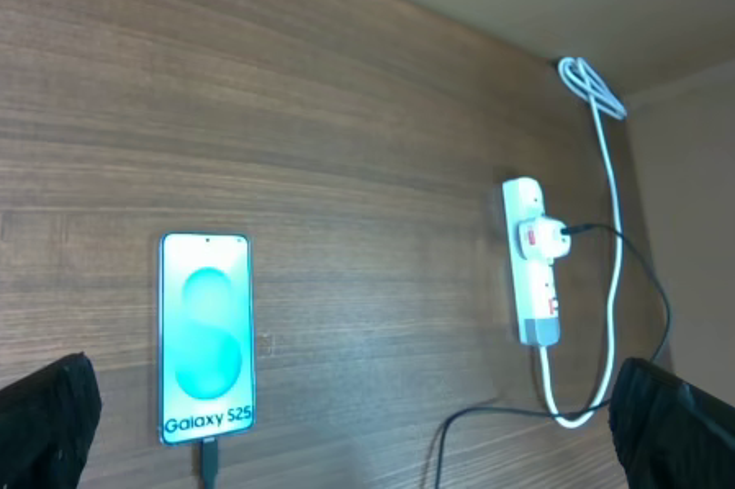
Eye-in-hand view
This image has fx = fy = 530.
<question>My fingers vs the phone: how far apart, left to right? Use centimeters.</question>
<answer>11.2 cm left</answer>
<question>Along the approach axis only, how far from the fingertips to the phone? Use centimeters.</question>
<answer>roughly 21.6 cm</answer>
